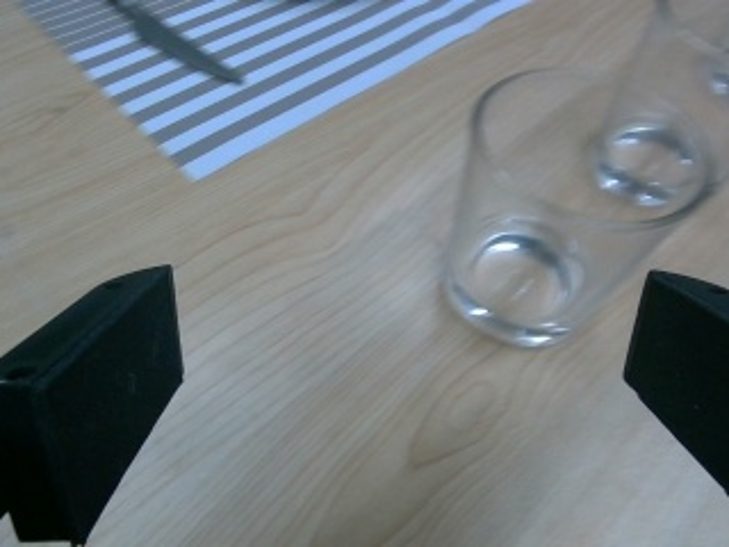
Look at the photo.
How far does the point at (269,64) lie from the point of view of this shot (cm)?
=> ~31.3 cm
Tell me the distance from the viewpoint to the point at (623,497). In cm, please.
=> ~17.6 cm
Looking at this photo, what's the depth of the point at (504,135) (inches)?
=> ~8.4 in
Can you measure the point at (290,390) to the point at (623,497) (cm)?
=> ~12.7 cm
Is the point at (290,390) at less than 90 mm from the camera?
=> nope
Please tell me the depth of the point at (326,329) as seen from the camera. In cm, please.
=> ~21.0 cm
